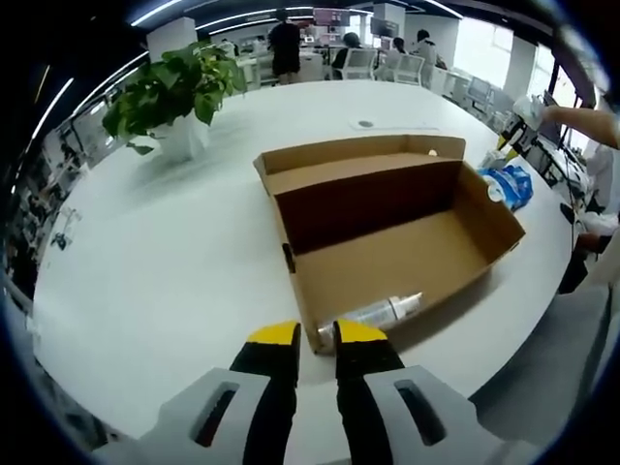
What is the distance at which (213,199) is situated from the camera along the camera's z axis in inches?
13.14

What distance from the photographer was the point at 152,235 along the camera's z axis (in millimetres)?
289

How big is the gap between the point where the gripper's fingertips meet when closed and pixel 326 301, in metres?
0.104

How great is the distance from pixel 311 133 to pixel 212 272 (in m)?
0.384

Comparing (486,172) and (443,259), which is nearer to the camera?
(443,259)

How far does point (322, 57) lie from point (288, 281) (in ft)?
10.488

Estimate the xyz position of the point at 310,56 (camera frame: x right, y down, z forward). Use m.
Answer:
(-0.098, -2.434, 2.090)

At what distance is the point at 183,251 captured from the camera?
0.269 meters

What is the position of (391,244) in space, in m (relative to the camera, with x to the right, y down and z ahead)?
(0.101, 0.019, 0.265)

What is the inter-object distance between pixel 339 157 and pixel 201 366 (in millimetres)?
392

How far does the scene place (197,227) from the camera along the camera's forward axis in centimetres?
29.6

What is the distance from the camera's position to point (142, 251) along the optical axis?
0.269 metres

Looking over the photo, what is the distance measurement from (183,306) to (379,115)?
2.180 ft

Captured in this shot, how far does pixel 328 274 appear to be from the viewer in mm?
243

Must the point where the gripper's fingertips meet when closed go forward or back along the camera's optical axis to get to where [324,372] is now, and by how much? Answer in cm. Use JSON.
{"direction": "forward", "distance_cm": 5.3}

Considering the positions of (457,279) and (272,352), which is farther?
(457,279)

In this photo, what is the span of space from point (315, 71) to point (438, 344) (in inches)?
126.34

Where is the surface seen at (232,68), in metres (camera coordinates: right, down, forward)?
(-0.204, -0.387, 0.340)

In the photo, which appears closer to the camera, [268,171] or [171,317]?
[171,317]

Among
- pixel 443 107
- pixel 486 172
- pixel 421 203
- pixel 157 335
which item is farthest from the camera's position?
pixel 443 107

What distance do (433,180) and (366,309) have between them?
208mm

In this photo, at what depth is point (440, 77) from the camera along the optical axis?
102.41 inches

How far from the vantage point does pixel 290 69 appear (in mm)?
2046

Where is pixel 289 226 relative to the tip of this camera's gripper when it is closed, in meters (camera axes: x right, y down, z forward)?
(-0.031, -0.056, 0.115)

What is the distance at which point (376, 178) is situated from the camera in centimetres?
23.1

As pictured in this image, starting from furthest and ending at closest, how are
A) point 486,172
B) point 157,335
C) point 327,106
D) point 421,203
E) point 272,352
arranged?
point 327,106
point 486,172
point 421,203
point 157,335
point 272,352

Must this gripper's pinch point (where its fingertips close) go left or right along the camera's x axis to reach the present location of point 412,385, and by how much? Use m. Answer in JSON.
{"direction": "right", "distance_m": 0.034}
